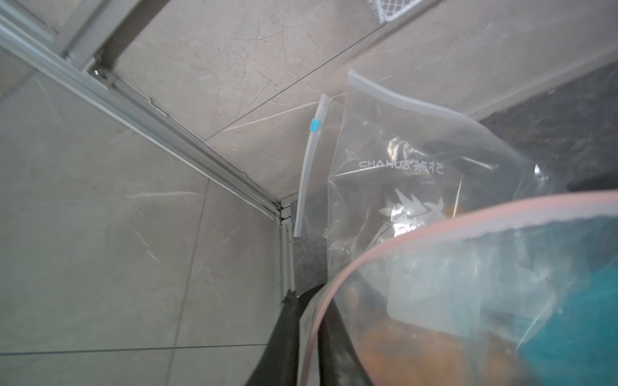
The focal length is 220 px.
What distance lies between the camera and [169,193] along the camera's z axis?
353mm

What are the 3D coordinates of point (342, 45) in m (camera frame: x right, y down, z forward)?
(0.048, -0.181, 0.301)

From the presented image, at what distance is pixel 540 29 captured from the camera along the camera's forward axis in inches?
12.15

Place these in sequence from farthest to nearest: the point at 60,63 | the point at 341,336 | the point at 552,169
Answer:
the point at 552,169 → the point at 60,63 → the point at 341,336

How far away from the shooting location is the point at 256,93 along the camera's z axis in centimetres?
34.3

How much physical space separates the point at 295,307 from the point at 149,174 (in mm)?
355

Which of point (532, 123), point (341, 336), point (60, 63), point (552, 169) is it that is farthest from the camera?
point (532, 123)

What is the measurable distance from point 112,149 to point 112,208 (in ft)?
0.268

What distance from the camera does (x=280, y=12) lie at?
26.6cm

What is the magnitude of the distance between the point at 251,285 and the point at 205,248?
0.416 ft

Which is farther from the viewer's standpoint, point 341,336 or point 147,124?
point 147,124

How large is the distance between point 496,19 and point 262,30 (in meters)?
0.317

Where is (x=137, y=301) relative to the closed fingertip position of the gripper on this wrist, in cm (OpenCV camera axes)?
(-21.2, 8.6, 17.2)

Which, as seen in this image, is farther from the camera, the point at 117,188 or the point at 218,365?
the point at 218,365

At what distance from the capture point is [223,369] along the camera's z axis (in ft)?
1.086

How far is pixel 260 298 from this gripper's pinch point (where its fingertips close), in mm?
405

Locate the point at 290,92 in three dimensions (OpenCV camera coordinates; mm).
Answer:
(-30, -137, 346)

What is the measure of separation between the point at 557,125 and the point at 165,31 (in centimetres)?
56.8

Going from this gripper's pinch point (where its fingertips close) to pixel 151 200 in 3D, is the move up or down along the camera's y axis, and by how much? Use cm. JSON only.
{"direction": "up", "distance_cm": 2.8}

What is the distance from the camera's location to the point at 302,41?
0.963 ft

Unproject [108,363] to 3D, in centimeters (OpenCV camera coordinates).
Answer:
(-21.1, 17.8, 22.8)

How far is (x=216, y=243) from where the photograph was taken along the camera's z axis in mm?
400

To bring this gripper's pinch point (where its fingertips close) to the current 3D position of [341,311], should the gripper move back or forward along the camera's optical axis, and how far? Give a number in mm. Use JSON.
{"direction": "forward", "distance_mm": 77}

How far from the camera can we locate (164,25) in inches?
10.40

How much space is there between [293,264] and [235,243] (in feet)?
0.414

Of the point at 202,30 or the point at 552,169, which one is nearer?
the point at 202,30

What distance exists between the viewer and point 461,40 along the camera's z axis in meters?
0.310
